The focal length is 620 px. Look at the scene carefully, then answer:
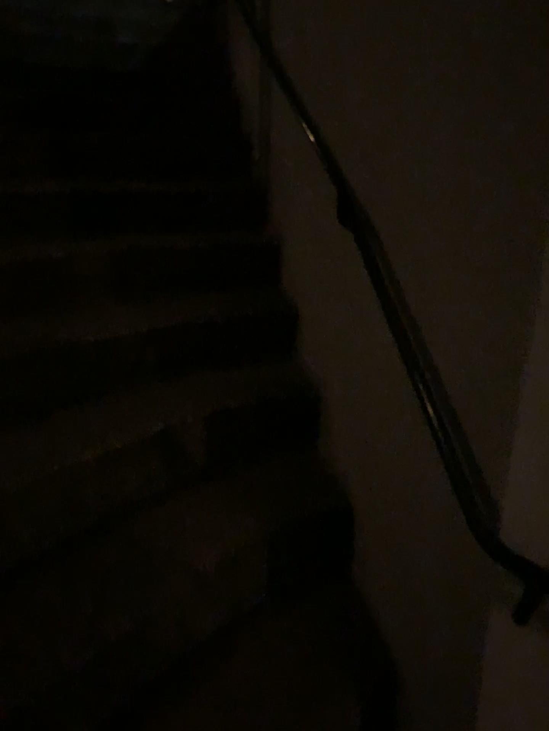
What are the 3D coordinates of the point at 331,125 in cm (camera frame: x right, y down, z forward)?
(15, -60, 160)

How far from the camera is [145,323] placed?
1.88m

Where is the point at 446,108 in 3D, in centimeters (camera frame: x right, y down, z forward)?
(28, -40, 99)

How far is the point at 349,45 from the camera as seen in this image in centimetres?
144

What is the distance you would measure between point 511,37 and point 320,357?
107 cm

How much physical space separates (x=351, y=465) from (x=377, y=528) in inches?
7.0

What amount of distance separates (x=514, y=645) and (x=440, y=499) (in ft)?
0.82

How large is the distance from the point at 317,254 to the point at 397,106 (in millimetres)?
668

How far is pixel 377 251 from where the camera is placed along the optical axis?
130cm

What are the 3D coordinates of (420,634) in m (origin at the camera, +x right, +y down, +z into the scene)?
(0.28, 0.53, 1.18)

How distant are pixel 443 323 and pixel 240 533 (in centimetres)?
72

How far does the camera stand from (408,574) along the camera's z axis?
1229mm

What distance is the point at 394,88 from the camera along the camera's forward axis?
3.89 feet

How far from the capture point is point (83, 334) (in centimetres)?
174

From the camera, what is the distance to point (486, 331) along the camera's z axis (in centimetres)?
89

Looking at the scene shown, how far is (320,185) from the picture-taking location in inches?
71.1

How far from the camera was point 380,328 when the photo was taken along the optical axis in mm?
1375
